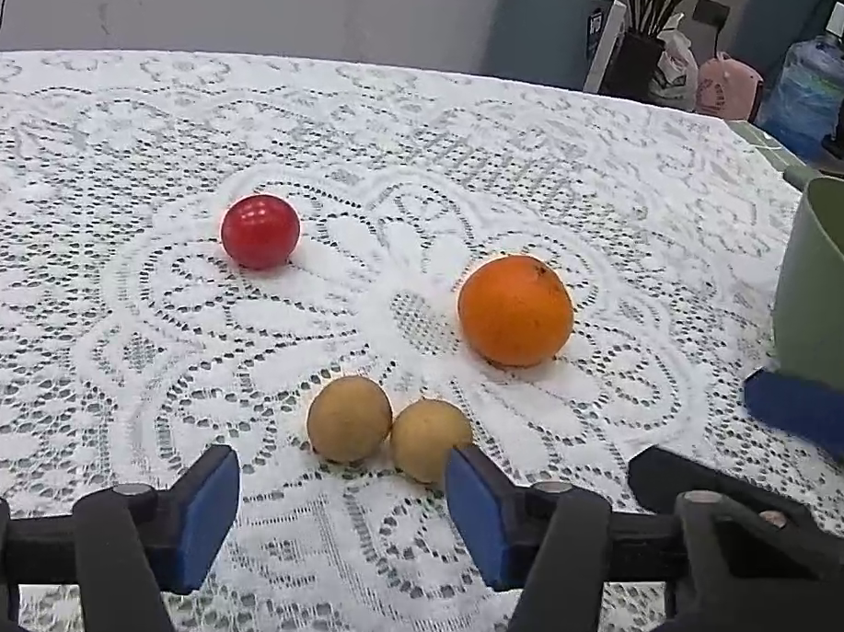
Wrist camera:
* **the red tomato at pixel x=259, y=232 physical width:** 32 millimeters
* **d(the red tomato at pixel x=259, y=232, the green bowl at pixel x=837, y=281):** 240 millimeters
* **depth at the red tomato at pixel x=259, y=232:** 269 millimeters
